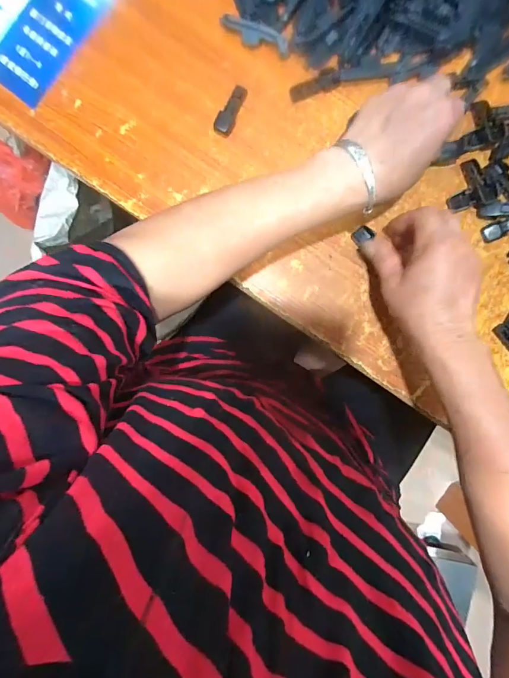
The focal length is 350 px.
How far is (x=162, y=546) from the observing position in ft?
0.509

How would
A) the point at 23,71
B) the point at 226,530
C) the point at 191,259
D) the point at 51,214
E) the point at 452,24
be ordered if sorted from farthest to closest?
the point at 51,214 > the point at 23,71 > the point at 452,24 > the point at 191,259 > the point at 226,530

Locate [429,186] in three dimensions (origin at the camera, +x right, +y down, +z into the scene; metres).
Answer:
(0.183, -0.160, 0.368)

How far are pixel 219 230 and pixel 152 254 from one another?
0.177ft

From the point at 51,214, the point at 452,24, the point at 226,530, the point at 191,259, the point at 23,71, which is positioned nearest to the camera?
the point at 226,530

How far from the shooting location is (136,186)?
37.4cm

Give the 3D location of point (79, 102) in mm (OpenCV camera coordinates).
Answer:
(-186, -252, 376)

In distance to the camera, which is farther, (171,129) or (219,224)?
(171,129)

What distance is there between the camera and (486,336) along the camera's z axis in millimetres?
367

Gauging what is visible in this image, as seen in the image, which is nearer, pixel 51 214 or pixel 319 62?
pixel 319 62

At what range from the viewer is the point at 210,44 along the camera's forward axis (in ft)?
1.218

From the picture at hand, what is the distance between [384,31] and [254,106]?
0.143 m

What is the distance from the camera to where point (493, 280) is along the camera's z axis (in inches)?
14.43

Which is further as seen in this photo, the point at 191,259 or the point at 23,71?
the point at 23,71

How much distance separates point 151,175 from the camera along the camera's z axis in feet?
1.224

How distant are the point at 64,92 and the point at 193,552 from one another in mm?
457

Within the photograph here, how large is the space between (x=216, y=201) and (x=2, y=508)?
23.6 centimetres

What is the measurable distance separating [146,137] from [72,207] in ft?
0.741

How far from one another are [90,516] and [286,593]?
0.104m

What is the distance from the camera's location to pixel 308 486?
0.239 metres

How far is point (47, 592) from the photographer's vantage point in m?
0.120

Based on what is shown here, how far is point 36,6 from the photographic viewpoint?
0.376 meters

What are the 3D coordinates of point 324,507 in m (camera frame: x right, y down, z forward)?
(0.045, 0.110, 0.230)
